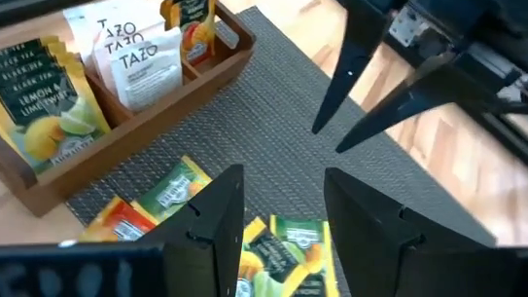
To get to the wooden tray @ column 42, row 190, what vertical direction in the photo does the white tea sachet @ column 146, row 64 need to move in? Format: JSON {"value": "down"}
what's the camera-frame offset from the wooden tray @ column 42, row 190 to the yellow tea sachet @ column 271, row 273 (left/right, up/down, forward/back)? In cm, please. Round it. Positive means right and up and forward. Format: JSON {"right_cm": 15, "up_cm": -9, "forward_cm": 7}
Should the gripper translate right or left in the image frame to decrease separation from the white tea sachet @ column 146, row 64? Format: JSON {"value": "left"}
